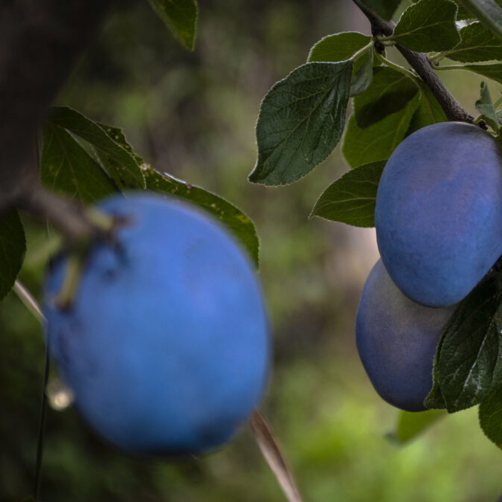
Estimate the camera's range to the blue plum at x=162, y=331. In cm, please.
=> 19.3 centimetres
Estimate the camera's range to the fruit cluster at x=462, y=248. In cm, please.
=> 24.8 centimetres
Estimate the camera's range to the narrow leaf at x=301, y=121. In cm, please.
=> 27.1 centimetres
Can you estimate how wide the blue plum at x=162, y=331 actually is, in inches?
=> 1.6 inches
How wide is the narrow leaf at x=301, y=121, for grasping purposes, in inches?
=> 0.9 inches
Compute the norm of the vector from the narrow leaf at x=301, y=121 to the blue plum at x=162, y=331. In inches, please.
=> 3.7 inches
